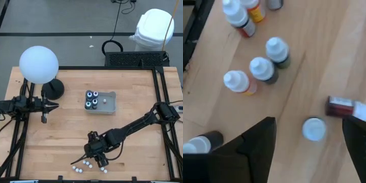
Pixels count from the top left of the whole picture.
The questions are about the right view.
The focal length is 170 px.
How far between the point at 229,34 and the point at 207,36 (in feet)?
0.080

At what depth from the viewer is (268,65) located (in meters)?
0.132

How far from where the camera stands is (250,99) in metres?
0.170

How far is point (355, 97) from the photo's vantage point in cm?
15.1

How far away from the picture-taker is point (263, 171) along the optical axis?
0.257ft

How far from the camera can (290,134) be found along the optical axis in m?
0.160

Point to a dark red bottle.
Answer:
(348, 108)

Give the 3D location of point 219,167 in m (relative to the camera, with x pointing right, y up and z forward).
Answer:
(-0.014, -0.019, 0.043)

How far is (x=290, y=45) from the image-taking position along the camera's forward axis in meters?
0.167

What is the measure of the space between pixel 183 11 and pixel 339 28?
16.6 centimetres

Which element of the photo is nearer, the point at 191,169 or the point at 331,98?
the point at 191,169

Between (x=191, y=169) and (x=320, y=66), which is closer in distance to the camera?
(x=191, y=169)

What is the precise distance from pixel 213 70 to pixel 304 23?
107mm

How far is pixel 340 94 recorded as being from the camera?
0.504ft

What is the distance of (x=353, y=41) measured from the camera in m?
0.155

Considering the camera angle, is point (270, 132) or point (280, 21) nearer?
point (270, 132)

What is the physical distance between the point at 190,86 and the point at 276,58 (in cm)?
10.3

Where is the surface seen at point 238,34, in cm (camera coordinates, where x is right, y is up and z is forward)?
(-3.7, 6.0, 17.8)
